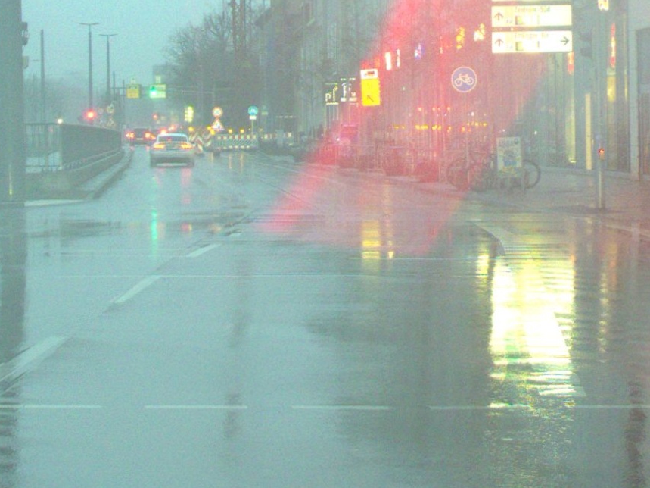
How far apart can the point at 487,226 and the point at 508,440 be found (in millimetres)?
4650

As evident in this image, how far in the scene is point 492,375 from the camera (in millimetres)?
56873

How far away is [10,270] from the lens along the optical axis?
44521mm

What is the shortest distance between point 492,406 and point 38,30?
15.9 meters

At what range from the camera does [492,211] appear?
56962mm

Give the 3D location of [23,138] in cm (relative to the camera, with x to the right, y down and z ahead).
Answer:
(-529, -183, 4529)

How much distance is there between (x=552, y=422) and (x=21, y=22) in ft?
56.9

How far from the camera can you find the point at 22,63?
149ft

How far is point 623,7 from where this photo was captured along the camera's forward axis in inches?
2223

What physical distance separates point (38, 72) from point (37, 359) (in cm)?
3052

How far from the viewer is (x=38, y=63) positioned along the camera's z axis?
150 feet

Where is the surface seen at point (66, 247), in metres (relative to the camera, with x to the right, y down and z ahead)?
(-5.27, 0.07, 52.70)

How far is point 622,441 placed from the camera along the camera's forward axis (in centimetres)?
5661

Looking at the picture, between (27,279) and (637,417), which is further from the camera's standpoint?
(637,417)

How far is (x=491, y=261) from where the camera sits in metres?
61.7

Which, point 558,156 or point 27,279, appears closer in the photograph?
point 27,279

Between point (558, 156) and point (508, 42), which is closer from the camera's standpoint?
point (558, 156)

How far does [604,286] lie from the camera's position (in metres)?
56.8

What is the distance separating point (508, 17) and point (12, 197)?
46.0 feet

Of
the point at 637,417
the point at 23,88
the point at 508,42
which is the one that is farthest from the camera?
the point at 508,42

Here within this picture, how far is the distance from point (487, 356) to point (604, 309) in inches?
109

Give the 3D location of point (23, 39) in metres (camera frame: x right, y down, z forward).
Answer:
(-5.32, -3.58, 45.51)

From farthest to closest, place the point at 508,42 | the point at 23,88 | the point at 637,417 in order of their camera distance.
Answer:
the point at 508,42
the point at 637,417
the point at 23,88
